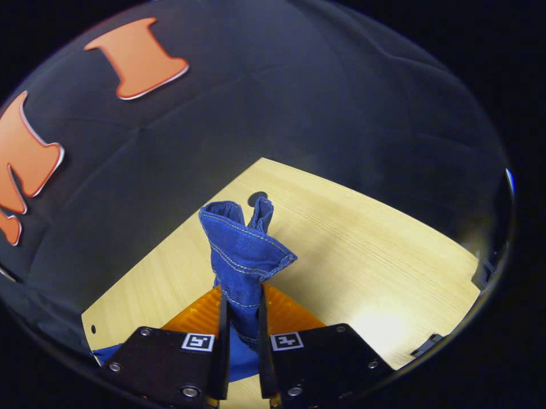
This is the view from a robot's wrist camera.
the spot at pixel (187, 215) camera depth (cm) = 46.7
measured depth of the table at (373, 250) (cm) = 25.8
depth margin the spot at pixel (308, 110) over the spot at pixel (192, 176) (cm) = 9.4
